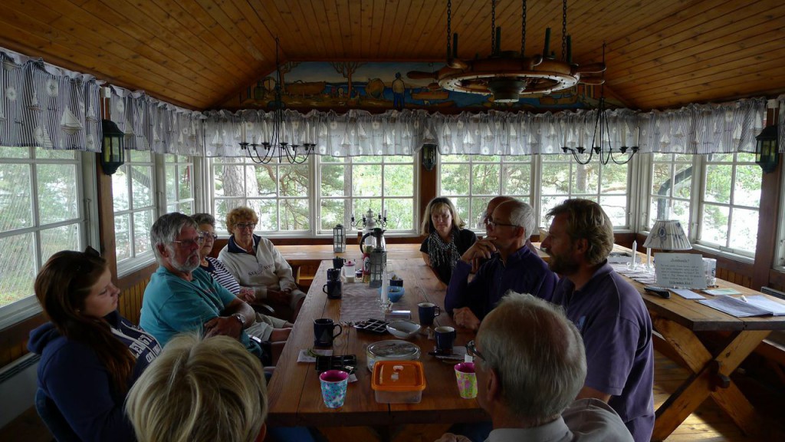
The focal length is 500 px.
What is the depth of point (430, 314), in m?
2.184
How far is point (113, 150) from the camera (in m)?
3.266
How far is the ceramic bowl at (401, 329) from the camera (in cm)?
206.8
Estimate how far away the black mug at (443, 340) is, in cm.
184.7
